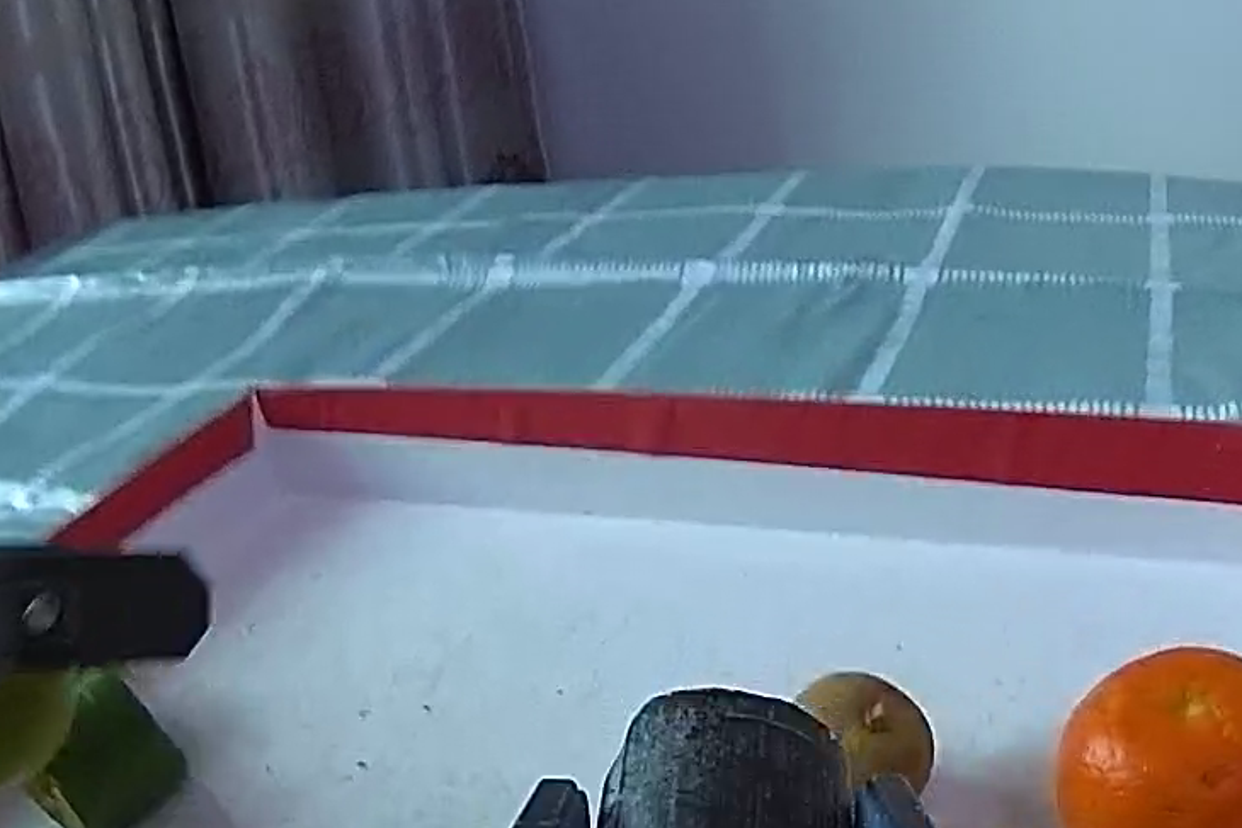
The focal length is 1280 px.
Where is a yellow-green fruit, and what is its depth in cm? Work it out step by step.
Position in the image: (880, 726)
Edge pixels: (834, 673), (919, 791)
Size in the image = √((919 − 834)² + (791 − 673)²) = 145 px
Real size ≈ 2.6 cm
Distance = focal length × real size / size in the image = 1280 × 2.6 / 145 = 23.0 cm
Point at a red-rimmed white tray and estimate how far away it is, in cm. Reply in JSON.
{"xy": [455, 589], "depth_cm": 31.2}
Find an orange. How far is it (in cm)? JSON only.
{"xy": [1191, 757], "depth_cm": 18.7}
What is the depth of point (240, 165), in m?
1.078
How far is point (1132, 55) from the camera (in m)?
1.020
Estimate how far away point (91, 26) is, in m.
0.909
